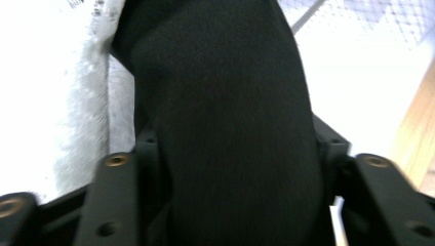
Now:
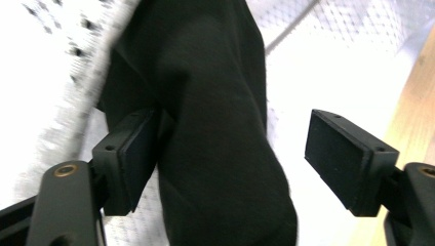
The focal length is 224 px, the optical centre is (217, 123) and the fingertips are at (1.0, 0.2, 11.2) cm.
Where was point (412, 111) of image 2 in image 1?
[427, 104]
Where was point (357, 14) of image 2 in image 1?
[379, 2]
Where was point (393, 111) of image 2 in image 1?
[410, 102]
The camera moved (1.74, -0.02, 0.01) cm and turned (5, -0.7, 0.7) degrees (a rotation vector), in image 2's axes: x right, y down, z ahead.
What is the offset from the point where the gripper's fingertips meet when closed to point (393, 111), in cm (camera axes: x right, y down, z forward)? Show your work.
In image 1: (410, 102)
Lens distortion: small
Without the rotation = (410, 102) rotated by (-5, 0.7, -0.7) degrees = (414, 119)
Disparity in x = 414 - 393 = 21 px
Pixels from centre = 414 - 217 = 197 px
Depth = (focal length · move right - pixels from centre · move ahead) / disparity = (224 · 1.74 - 197 · 0.01) / 21 = (389.76 - 1.97) / 21 = 387.79 / 21 = 18.5 cm
Right of the camera ≈ 14.7 cm
Down from the camera ≈ -1.0 cm
Offset = (right, down, depth) - fingertips = (14.7, -1.0, 18.5) - (1.0, 0.2, 11.2) = (13.7, -1.2, 7.3) cm
Is that point where the fingertips would close? no
